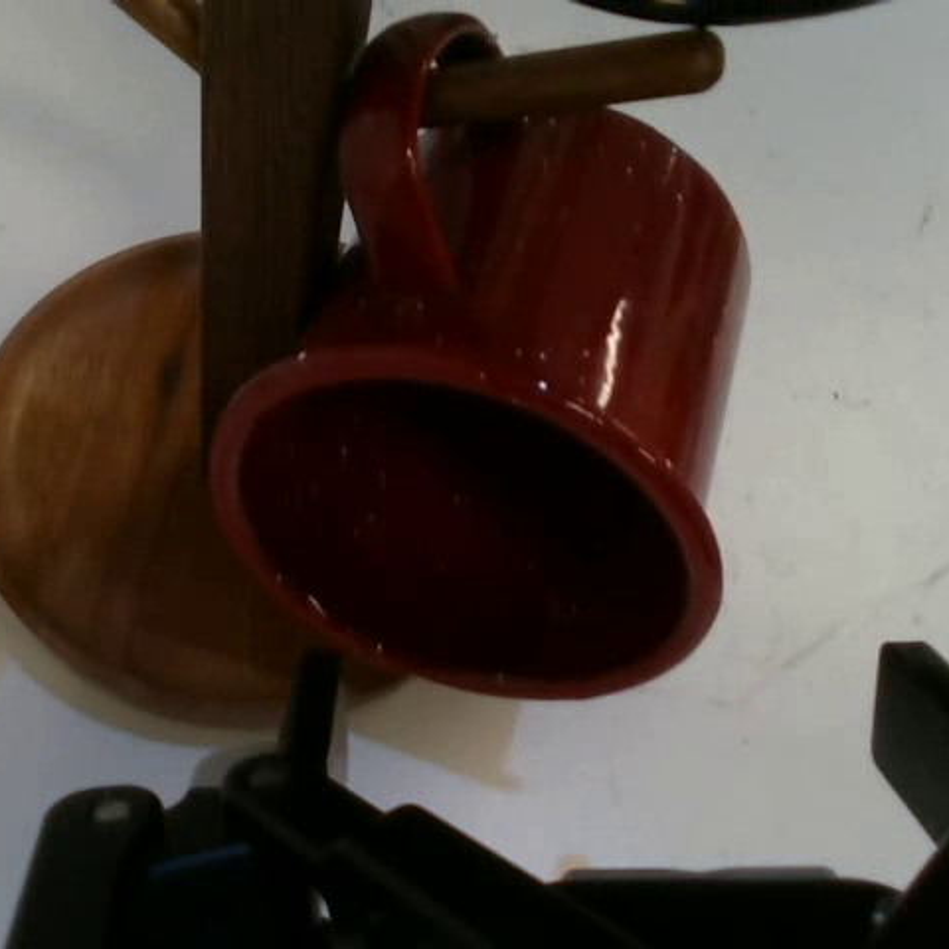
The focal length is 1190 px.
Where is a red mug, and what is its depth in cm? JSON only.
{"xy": [461, 483], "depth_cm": 27.2}
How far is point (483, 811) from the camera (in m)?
0.290
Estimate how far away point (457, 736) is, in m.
0.299
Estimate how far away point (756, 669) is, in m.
0.317
